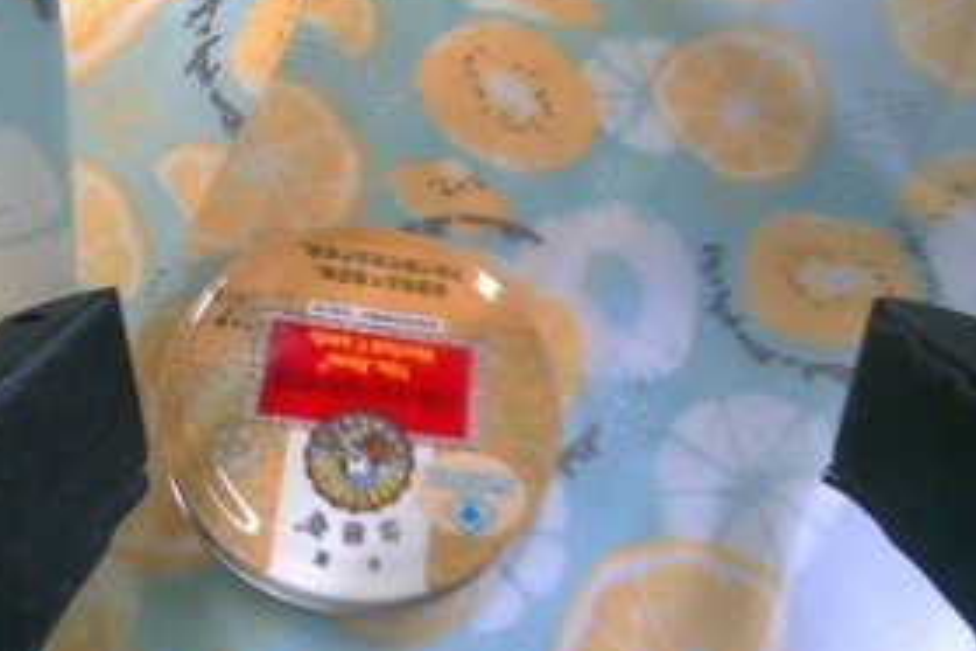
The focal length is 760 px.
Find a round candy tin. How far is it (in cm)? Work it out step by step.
Location: (365, 411)
Edge pixels: (167, 433), (558, 405)
Apparent span = sqrt((558 - 167)**2 + (433 - 405)**2) = 392 px
Physical span ~ 6.8 cm
Distance = focal length * physical span / apparent span = 760 * 6.8 / 392 = 13.2 cm
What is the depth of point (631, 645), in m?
0.147
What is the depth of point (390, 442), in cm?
13.0
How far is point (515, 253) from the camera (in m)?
0.178
